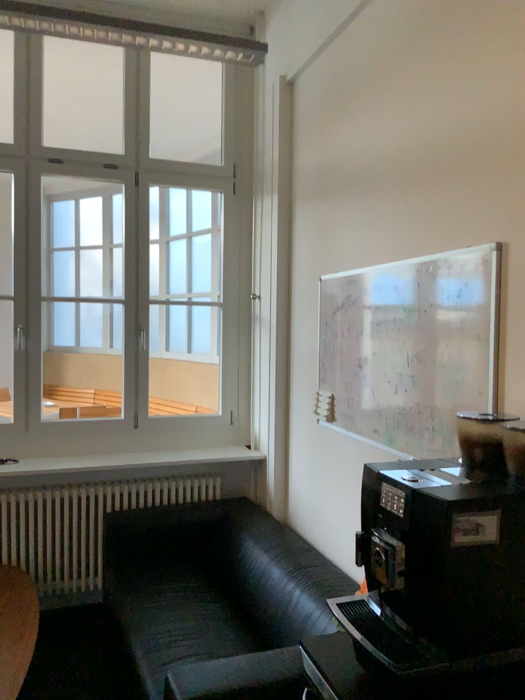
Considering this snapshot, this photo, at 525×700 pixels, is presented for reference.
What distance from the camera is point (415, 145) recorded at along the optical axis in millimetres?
1997

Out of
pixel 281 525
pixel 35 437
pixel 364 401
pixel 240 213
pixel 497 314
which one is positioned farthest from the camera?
pixel 240 213

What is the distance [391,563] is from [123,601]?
175cm

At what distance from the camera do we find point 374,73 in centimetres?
226

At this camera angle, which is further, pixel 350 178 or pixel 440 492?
pixel 350 178

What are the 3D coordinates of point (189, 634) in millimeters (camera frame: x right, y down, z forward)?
(-289, 1160, 2311)

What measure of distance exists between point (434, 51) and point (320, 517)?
78.4 inches

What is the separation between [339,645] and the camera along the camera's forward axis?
1836 millimetres

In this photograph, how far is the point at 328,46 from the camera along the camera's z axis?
2.65 meters

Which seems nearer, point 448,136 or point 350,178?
point 448,136

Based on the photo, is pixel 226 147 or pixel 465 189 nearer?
pixel 465 189

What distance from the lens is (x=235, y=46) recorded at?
7.86ft

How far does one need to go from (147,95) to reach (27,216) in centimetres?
105

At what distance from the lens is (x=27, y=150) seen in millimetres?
3285

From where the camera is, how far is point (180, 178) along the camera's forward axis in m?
3.68

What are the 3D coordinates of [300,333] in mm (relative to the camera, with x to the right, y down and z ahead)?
(206, -46, 3039)

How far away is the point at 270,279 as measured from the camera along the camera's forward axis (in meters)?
3.25

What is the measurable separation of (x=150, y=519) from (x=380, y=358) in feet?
5.68

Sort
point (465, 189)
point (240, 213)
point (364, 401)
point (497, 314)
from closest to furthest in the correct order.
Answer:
point (497, 314)
point (465, 189)
point (364, 401)
point (240, 213)

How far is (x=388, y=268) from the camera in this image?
2.14 metres

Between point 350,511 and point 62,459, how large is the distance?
1718 millimetres

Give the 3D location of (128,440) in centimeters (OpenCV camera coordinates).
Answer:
(-80, 59, 352)

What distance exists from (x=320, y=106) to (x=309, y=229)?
58 cm
